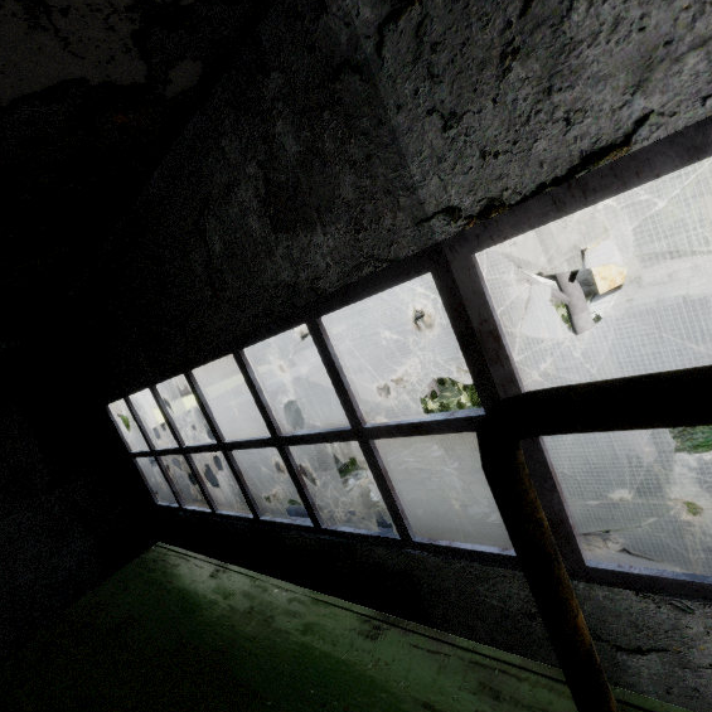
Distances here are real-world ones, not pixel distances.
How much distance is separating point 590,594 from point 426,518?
4068 millimetres

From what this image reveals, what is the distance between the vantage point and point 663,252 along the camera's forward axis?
23602mm

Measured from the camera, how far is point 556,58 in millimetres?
1859

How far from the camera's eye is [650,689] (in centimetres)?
277

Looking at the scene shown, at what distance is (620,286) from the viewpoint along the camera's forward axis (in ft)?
70.6

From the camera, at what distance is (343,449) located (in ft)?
44.7

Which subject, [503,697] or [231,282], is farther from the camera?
[231,282]

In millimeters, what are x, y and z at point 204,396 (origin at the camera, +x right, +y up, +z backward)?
(-2021, -540, -5338)

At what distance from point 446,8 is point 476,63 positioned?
1.03 ft

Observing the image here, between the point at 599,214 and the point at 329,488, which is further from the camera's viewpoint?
the point at 329,488

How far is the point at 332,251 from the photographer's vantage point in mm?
3035

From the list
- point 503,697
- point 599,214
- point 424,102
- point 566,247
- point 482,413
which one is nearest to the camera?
point 503,697

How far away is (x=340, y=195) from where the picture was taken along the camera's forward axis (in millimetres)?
2811

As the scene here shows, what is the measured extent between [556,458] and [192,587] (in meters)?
8.04

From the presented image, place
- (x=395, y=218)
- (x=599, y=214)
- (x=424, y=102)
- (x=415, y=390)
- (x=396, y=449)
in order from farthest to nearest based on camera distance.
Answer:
(x=415, y=390) → (x=396, y=449) → (x=599, y=214) → (x=395, y=218) → (x=424, y=102)

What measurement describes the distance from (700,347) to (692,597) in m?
12.0

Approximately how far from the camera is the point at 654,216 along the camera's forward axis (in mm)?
39326

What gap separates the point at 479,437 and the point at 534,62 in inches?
71.7

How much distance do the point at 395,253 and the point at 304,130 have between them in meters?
1.07

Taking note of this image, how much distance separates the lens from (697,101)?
5.41 ft

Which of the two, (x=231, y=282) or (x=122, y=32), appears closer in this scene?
(x=122, y=32)

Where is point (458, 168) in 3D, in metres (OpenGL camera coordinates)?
(0.57, 1.06, -2.28)

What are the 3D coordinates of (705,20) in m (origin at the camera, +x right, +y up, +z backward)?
(1.33, 1.27, -1.56)
